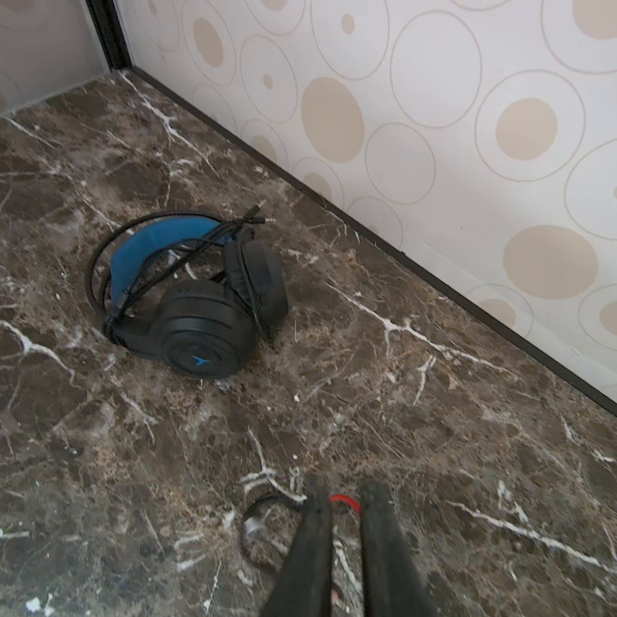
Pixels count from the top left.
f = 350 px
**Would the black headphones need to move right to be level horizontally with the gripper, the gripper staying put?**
Yes

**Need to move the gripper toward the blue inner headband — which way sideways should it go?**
left

